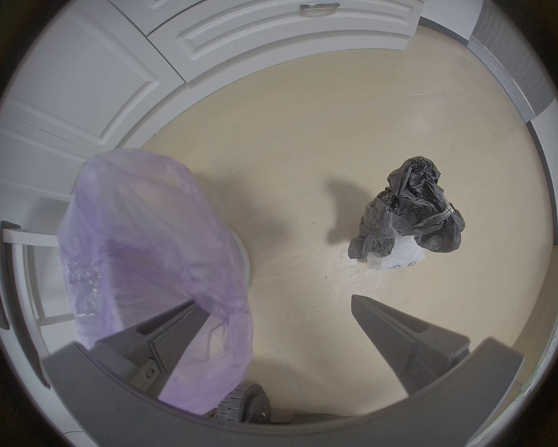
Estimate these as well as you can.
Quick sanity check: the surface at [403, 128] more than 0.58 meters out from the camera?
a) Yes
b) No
b

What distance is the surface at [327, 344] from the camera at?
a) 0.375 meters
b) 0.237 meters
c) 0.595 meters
b

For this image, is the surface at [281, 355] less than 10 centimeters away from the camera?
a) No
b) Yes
a

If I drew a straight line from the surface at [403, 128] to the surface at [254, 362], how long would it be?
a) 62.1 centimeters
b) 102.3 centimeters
a

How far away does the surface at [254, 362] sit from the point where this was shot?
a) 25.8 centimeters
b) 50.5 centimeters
a

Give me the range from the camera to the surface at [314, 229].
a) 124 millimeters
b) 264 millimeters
b

